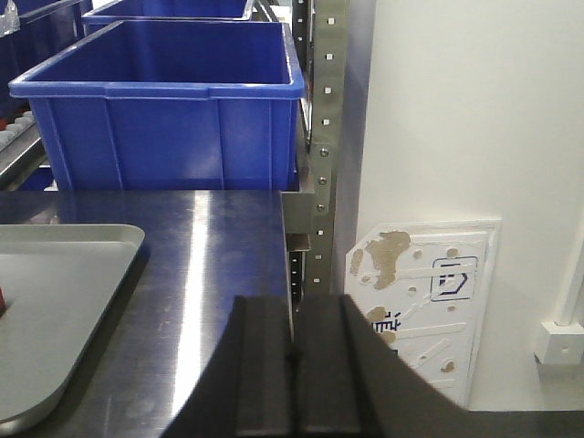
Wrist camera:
Give the 3D distance separating the white wall panel located at (438, 119) and the spot at pixel (518, 261). Roughly is fine. Say it as you would aloud.
=> fourteen inches
Looking at this photo, is the tray located at (64, 275) or the steel upright post located at (324, 109) farther from where the picture was taken?
=> the steel upright post
Which is farther out, the spot at pixel (559, 276) or the white wall panel located at (438, 119)?
=> the spot at pixel (559, 276)
Is the spot at pixel (421, 122) set back farther from the camera than the spot at pixel (518, 261)? Yes or no?
=> no
checking depth order, the spot at pixel (498, 122) or the spot at pixel (130, 77) nearer the camera?
=> the spot at pixel (498, 122)
Estimate how far from the lens the spot at pixel (380, 181) is. Roughly is fine. Say it as you would aloud.
=> thirty-two inches
What distance is the spot at pixel (447, 193) from the camera at? Roughly is fine. Say it as you would aloud.
=> thirty-three inches
